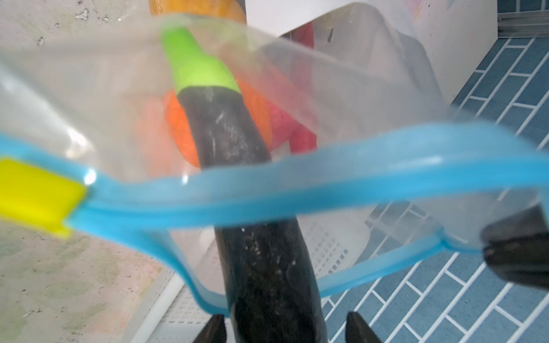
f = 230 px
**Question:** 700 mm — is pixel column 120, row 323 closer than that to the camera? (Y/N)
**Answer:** Y

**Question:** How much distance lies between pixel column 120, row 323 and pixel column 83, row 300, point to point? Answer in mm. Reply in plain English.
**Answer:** From pixel column 120, row 323 to pixel column 83, row 300 it is 67 mm.

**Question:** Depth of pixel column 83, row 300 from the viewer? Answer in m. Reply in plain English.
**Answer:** Pixel column 83, row 300 has a depth from the camera of 0.286 m.

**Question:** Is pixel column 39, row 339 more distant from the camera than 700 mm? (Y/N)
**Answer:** N

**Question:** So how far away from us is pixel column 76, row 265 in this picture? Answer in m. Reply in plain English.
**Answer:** From where the picture was taken, pixel column 76, row 265 is about 0.269 m away.

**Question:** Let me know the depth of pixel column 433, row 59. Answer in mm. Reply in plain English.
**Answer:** The estimated depth of pixel column 433, row 59 from the camera is 440 mm.

